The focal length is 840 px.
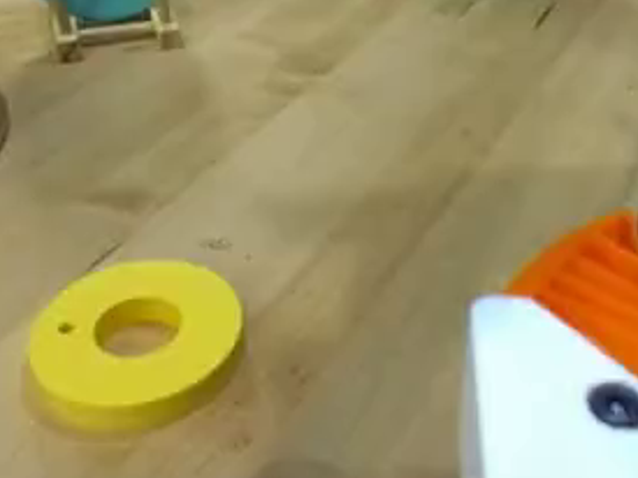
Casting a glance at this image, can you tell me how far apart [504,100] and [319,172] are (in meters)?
0.148

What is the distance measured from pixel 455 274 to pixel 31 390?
198 millimetres

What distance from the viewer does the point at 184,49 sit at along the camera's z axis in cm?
62.2

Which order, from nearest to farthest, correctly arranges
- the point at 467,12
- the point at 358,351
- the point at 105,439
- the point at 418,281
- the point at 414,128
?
1. the point at 105,439
2. the point at 358,351
3. the point at 418,281
4. the point at 414,128
5. the point at 467,12

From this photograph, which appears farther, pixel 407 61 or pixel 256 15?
pixel 256 15

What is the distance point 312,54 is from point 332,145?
0.404 feet

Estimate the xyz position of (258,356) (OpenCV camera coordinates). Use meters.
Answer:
(-0.026, 0.052, 0.387)

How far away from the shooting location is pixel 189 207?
1.554 feet

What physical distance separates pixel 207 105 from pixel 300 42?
0.350ft

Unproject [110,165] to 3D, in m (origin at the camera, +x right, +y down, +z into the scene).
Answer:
(-0.119, -0.043, 0.509)

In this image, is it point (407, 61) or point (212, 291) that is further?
point (407, 61)

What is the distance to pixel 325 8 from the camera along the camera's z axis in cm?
67.7

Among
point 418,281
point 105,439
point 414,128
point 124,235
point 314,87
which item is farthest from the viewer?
point 314,87

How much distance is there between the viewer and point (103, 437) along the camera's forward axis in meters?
0.357

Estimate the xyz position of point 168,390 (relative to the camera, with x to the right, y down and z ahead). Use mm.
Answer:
(-59, 61, 355)

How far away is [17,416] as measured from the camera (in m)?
0.368

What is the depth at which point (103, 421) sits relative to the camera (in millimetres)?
356

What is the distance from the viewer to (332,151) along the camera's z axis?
1.682 ft

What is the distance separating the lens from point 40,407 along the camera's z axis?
371 mm

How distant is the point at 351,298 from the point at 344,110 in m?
0.178

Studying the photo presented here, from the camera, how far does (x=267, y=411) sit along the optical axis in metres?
0.362

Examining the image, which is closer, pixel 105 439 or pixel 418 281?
pixel 105 439

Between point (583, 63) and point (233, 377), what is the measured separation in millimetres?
366
